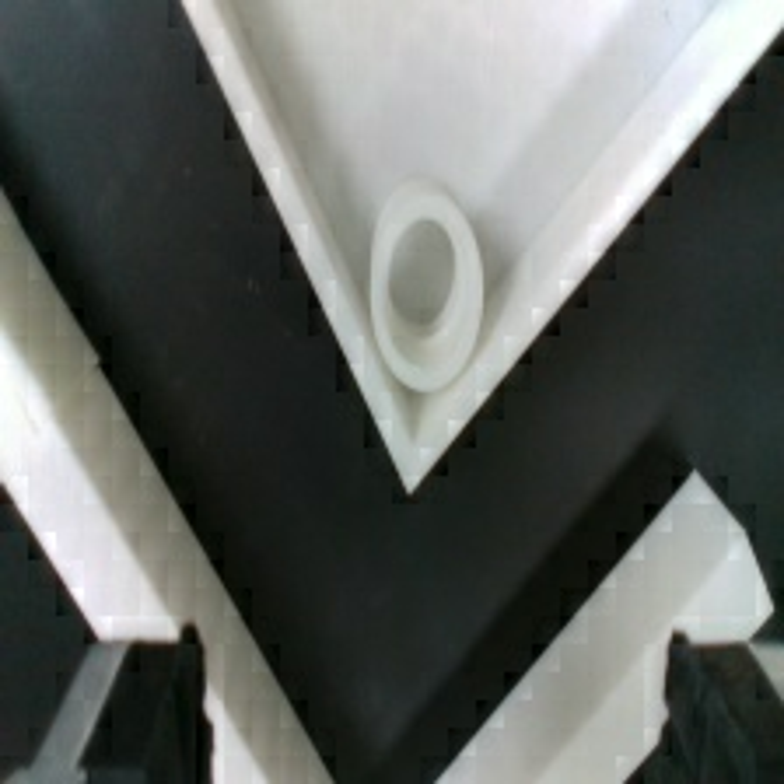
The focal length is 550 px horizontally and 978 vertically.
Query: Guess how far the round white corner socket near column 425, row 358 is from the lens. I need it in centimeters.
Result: 16.5
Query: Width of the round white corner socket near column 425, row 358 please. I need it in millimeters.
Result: 31
